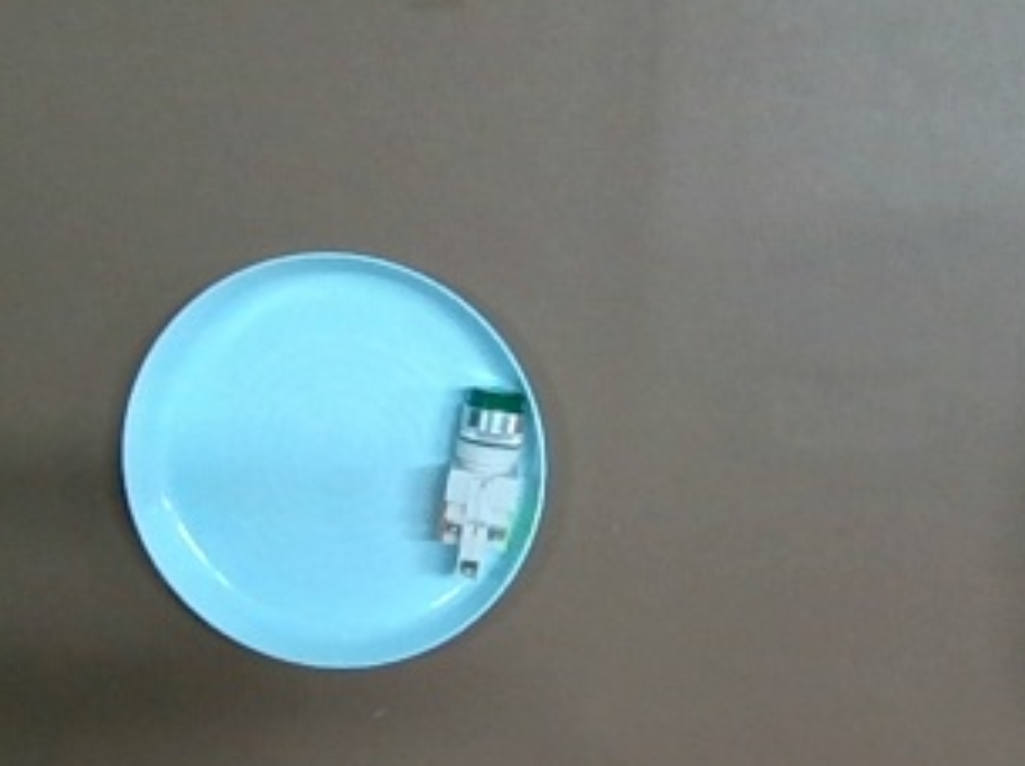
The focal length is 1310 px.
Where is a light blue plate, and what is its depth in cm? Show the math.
Pixel: (290, 428)
Endpoints: (122, 460), (546, 460)
Span in the image = 546 - 122 = 424 px
Physical span ≈ 18.6 cm
Depth = focal length × physical span / span in the image = 1310 × 18.6 / 424 = 57.5 cm
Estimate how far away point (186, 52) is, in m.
0.550
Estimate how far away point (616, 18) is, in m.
0.550
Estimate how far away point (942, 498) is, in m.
0.596
